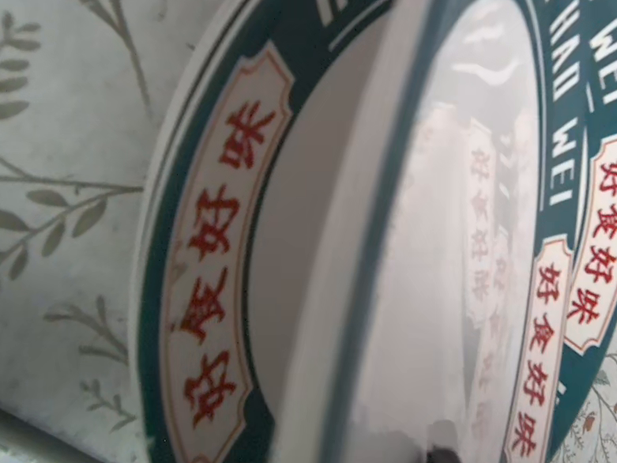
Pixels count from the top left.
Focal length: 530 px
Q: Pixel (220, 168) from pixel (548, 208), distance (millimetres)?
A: ~113 mm
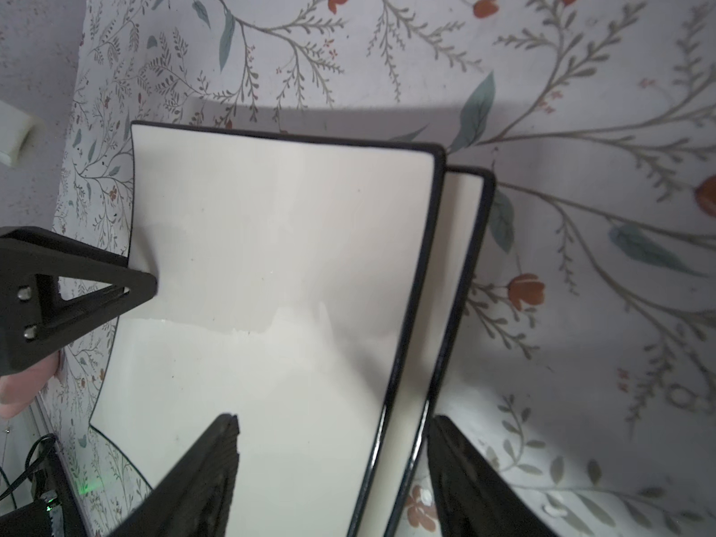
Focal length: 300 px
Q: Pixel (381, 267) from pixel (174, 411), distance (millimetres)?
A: ~168 mm
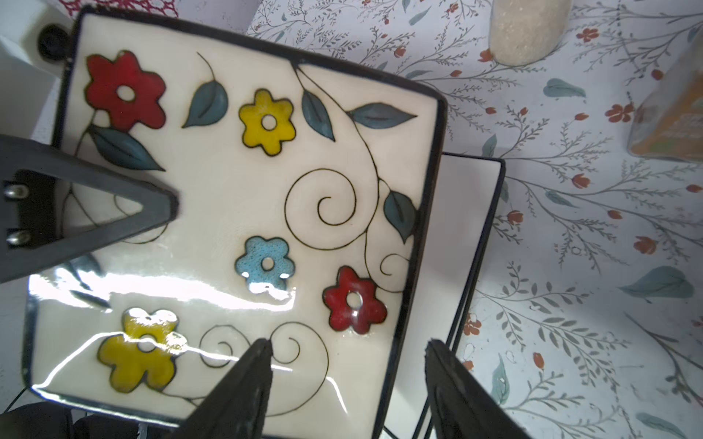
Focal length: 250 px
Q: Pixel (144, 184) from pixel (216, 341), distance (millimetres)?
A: ~96 mm
